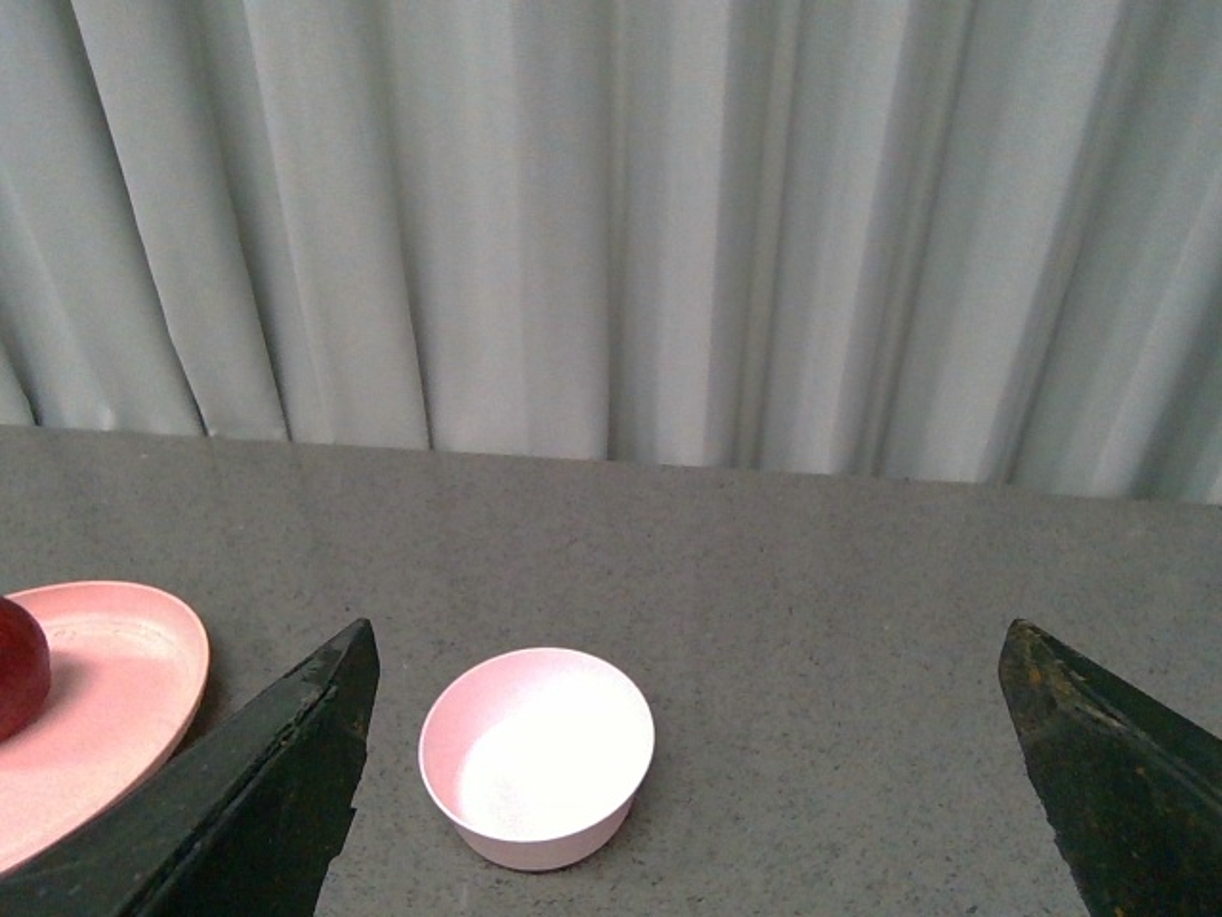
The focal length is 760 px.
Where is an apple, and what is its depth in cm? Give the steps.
Location: (18, 665)
Edge pixels: (25, 610), (25, 726)
Size in pixels = 726 - 610 = 116 px
Real size ≈ 6.9 cm
Depth = focal length × real size / size in pixels = 760 × 6.9 / 116 = 45.2 cm
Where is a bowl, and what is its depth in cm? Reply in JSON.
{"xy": [537, 755], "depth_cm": 43.9}
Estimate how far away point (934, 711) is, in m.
0.464
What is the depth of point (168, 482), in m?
0.693
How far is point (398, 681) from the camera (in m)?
0.489
